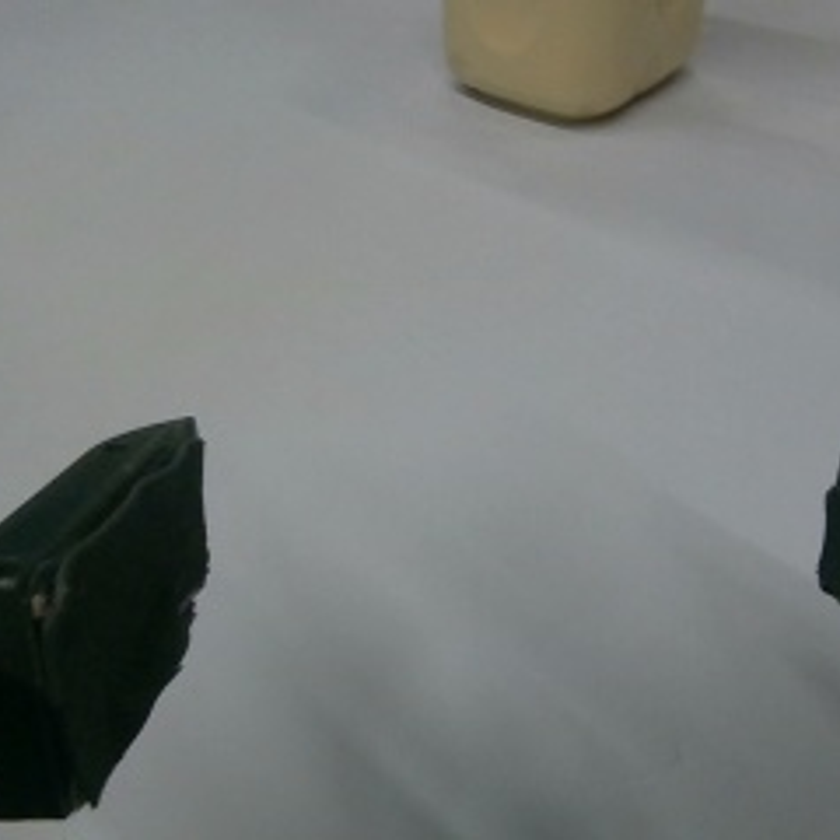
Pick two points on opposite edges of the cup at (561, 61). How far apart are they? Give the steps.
True size ≈ 9.2 cm
Opposite edges: (449, 61), (687, 61)
Size in the image = 687 − 449 = 238 px
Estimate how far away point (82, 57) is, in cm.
37.6
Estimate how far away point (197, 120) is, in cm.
31.6
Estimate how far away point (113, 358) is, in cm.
21.3
